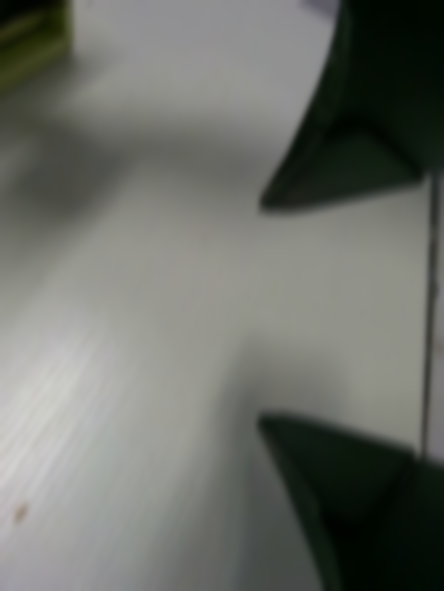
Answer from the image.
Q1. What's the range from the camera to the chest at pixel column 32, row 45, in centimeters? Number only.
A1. 30.5

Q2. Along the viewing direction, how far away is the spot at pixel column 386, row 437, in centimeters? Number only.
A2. 24.4

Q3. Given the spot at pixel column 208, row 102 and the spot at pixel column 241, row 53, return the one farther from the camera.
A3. spot at pixel column 241, row 53

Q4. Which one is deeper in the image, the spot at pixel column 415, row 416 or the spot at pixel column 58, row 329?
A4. spot at pixel column 415, row 416

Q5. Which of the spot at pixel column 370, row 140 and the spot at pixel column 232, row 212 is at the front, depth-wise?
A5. spot at pixel column 370, row 140

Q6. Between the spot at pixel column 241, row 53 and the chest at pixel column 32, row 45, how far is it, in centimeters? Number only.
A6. 27.1

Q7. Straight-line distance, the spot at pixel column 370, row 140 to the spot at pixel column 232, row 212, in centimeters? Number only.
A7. 23.2

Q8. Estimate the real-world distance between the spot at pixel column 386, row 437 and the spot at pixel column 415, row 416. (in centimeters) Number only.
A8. 3.5

